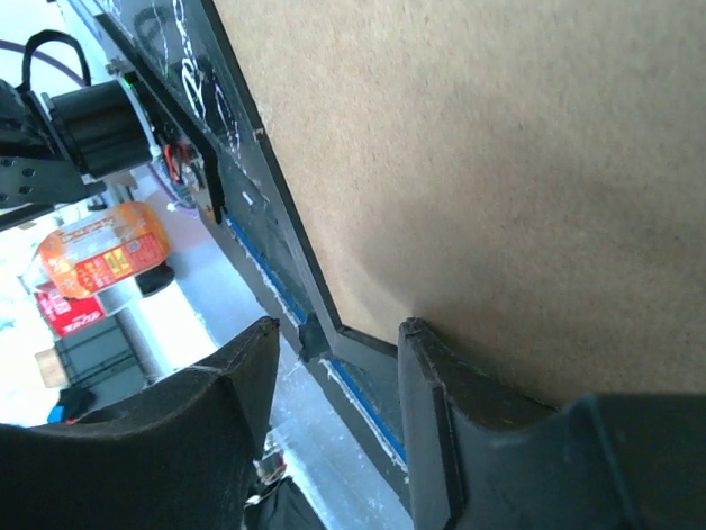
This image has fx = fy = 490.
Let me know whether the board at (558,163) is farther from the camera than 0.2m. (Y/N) N
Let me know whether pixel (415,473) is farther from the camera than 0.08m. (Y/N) Y
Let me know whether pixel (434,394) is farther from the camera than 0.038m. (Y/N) Y
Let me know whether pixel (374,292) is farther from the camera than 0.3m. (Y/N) N
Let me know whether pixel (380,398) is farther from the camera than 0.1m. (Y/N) Y
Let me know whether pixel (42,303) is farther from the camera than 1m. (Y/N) N
